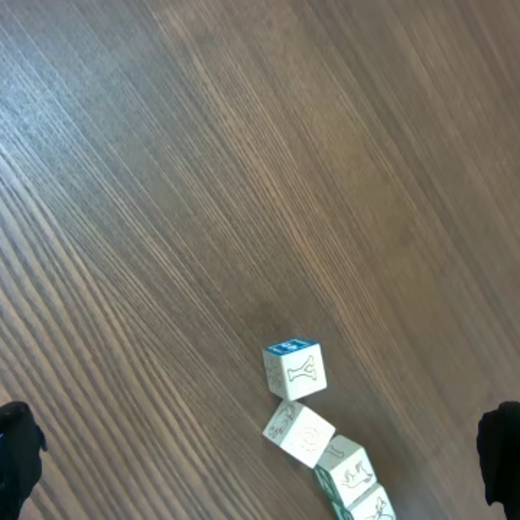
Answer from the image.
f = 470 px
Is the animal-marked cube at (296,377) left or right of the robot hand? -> right
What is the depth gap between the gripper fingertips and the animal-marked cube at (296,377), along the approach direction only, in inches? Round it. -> 6 in
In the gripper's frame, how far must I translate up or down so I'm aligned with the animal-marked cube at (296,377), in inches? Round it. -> down 5 in
